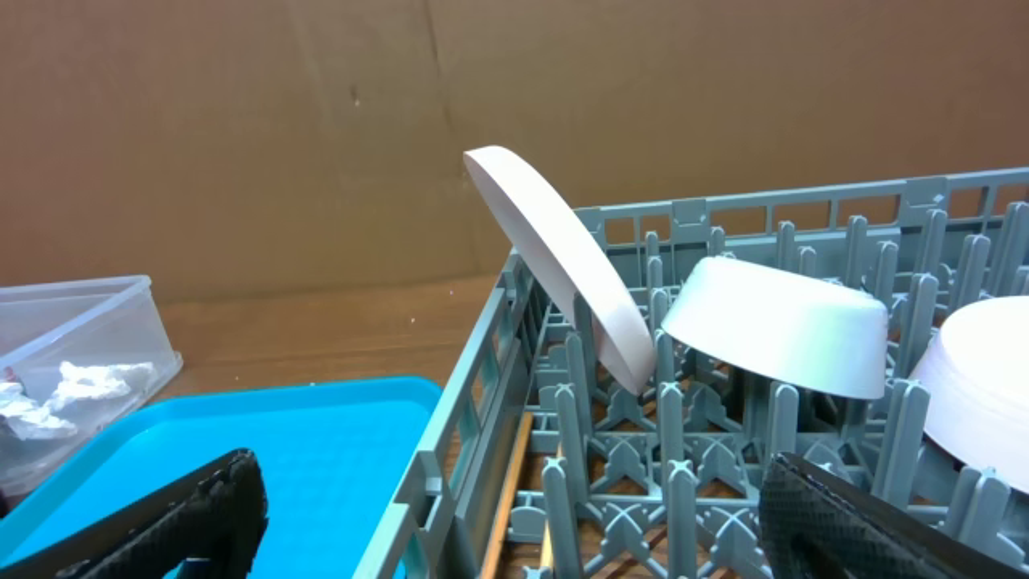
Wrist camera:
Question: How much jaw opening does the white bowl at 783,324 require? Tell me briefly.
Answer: Maybe 5.4 cm.

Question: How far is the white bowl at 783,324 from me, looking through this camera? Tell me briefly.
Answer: I'd estimate 24.8 cm.

